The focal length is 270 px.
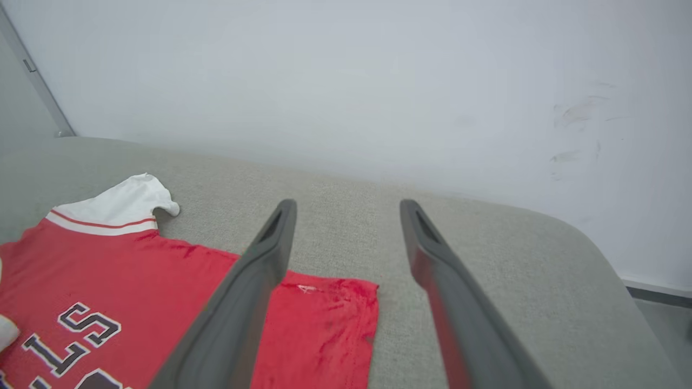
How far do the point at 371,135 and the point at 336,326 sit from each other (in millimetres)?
440

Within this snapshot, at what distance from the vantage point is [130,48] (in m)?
0.63

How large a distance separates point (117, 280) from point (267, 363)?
0.19 metres

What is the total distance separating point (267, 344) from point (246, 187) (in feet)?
0.83

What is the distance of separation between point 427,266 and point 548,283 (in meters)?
0.32

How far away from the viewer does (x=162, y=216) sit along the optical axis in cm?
35.6

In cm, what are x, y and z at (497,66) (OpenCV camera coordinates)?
(27.1, -22.4, 45.9)

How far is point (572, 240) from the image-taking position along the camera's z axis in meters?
0.37

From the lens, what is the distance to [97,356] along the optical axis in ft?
0.70

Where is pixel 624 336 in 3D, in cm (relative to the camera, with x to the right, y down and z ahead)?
(28.9, 14.9, 25.2)

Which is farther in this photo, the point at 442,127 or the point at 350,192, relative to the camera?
the point at 442,127

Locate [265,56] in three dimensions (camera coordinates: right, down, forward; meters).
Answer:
(-0.167, -0.286, 0.554)

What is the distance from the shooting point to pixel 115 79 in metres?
0.70

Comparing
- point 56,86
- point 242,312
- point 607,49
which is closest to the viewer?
point 242,312

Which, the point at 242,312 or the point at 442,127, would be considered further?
the point at 442,127

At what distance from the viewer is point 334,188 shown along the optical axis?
0.43 m

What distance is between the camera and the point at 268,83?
58.6 cm

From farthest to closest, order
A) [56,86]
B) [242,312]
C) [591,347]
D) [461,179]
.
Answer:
[56,86], [461,179], [591,347], [242,312]

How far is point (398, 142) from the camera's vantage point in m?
0.59

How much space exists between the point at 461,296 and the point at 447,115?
0.53 metres

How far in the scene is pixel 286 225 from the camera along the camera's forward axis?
93 millimetres

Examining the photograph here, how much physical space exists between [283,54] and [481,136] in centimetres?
44.1

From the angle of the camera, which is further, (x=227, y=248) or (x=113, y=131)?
(x=113, y=131)
